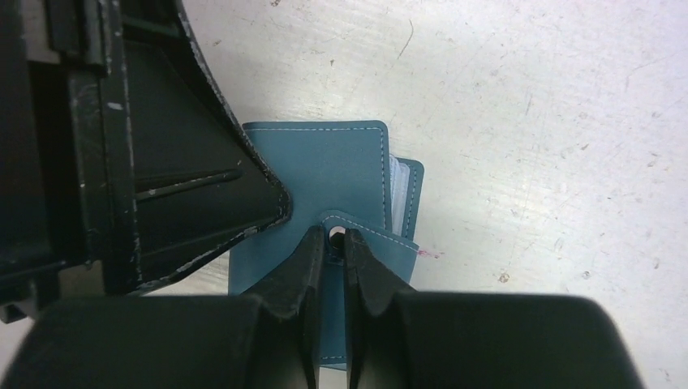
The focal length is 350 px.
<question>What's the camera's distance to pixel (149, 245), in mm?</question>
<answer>91 mm.</answer>
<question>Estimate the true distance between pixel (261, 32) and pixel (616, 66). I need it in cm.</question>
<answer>17.8 cm.</answer>
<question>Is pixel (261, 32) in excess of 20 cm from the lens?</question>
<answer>Nope.</answer>
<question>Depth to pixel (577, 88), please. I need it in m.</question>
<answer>0.175 m.</answer>
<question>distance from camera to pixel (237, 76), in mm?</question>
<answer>166 mm.</answer>
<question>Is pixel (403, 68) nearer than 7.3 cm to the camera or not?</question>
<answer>Nope.</answer>
